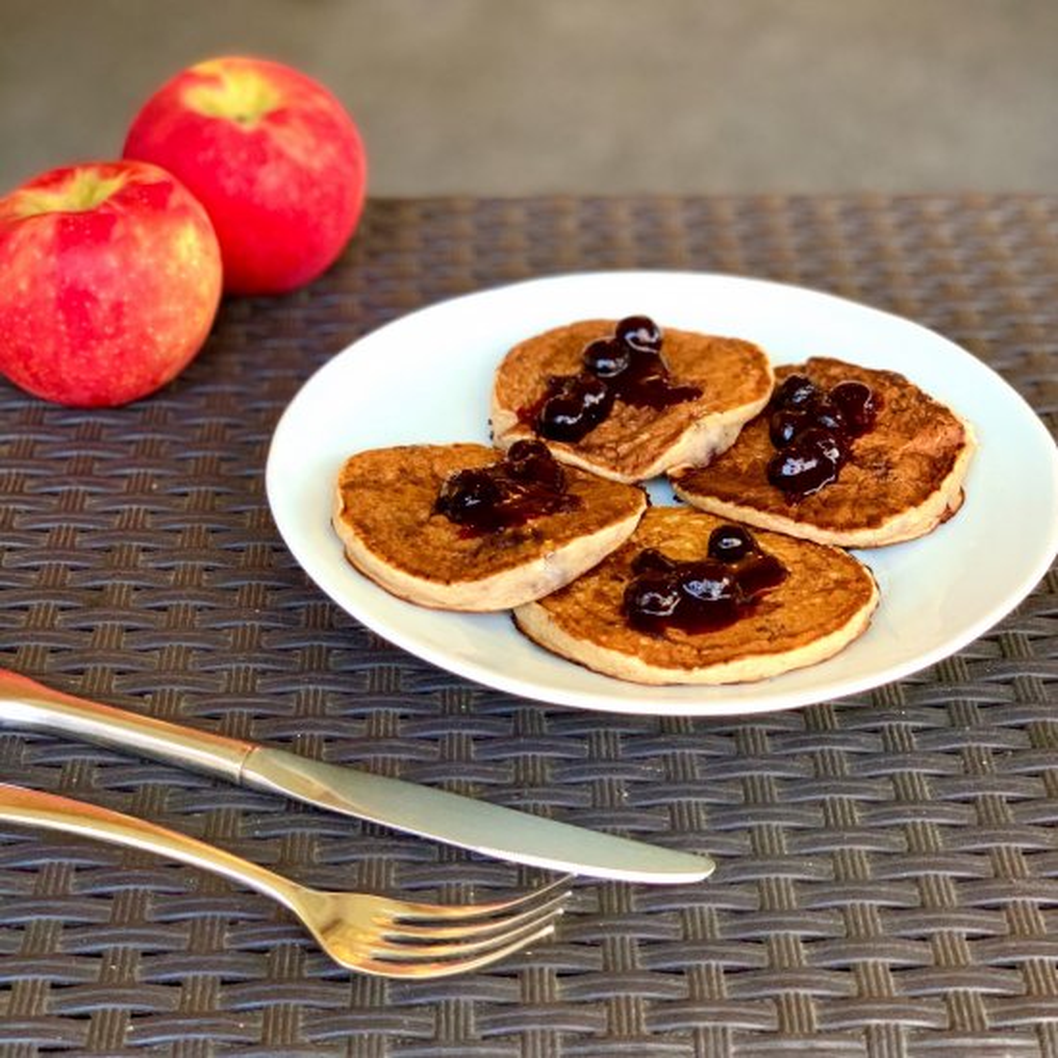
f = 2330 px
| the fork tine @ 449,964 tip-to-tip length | 1.8 inches |
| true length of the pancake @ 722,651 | 3.5 inches |
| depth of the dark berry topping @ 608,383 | 26.2 inches |
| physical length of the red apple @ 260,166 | 3.0 inches |
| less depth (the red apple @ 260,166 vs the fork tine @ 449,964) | the fork tine |
